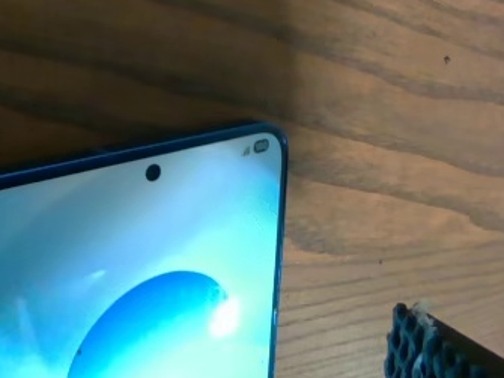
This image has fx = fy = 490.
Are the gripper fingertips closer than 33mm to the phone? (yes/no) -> Yes
